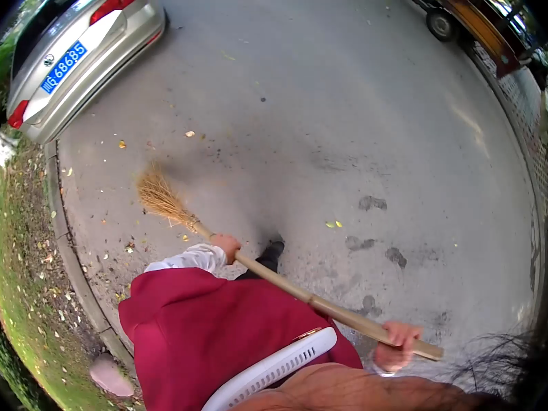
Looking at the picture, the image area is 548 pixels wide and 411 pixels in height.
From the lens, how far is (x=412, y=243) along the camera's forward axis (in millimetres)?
1306

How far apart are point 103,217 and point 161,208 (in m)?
1.00

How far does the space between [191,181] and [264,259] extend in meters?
0.72

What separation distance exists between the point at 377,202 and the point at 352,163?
0.32 m

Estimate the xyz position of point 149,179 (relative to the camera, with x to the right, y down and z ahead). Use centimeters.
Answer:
(-77.8, -16.8, 115.5)

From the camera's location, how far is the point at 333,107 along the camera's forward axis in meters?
1.31

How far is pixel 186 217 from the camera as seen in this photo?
2.774ft

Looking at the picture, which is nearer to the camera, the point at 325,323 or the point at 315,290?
the point at 325,323

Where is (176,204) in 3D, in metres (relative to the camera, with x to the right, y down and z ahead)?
(-0.471, -0.006, 0.947)

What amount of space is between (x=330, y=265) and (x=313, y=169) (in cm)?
64.0

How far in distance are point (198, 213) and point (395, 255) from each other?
1400 millimetres

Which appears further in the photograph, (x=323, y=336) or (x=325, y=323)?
(x=325, y=323)

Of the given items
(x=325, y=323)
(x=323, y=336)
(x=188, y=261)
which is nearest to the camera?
(x=323, y=336)

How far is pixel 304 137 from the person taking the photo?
4.510ft

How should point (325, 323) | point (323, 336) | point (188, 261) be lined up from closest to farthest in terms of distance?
point (323, 336), point (325, 323), point (188, 261)

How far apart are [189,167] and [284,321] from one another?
1.34m

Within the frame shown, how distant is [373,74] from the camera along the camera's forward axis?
1.23 m

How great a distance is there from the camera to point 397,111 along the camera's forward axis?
1297 mm

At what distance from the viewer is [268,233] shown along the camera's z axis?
133.3 cm

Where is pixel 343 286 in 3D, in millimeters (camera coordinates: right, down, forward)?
(467, 541, 1296)

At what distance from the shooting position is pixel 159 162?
53.97 inches

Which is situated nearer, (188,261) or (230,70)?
(188,261)

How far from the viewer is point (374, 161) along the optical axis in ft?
4.45
